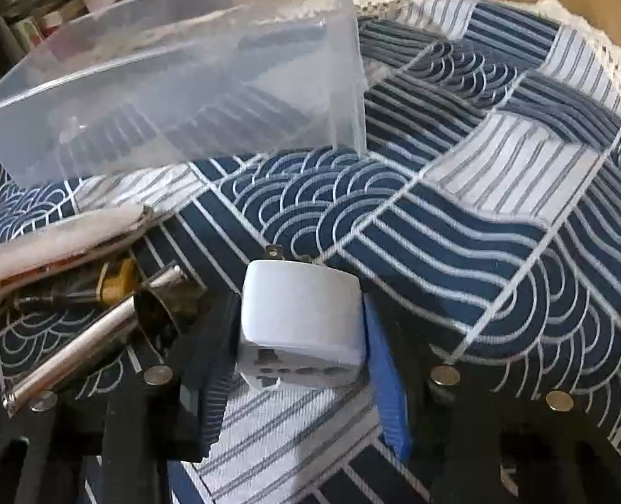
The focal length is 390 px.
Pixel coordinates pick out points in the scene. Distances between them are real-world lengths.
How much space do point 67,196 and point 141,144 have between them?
0.228 feet

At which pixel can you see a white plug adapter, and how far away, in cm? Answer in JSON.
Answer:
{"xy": [302, 326], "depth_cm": 10.4}

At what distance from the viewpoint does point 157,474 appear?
0.055 m

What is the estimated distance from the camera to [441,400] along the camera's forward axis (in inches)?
2.86

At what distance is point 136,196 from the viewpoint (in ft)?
0.655

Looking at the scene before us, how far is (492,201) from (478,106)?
0.082 meters

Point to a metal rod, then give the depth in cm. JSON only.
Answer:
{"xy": [94, 339], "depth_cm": 13.7}

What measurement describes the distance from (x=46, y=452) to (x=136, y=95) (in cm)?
17.0

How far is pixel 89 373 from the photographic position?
13.8cm

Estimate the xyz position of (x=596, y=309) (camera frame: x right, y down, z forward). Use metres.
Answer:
(0.105, 0.024, 0.115)

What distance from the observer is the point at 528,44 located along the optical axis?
231mm

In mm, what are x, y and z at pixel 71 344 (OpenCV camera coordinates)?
(-97, 41, 134)

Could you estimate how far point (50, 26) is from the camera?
0.290 m

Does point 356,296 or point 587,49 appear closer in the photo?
point 356,296

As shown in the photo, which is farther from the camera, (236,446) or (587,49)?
(587,49)

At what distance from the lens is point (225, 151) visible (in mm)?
203

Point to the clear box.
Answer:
(182,81)

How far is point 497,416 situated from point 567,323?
0.230 feet

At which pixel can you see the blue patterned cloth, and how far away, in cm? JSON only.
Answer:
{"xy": [529, 201], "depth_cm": 14.2}

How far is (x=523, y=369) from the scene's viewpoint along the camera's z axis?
104mm

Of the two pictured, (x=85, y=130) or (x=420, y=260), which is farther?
(x=85, y=130)
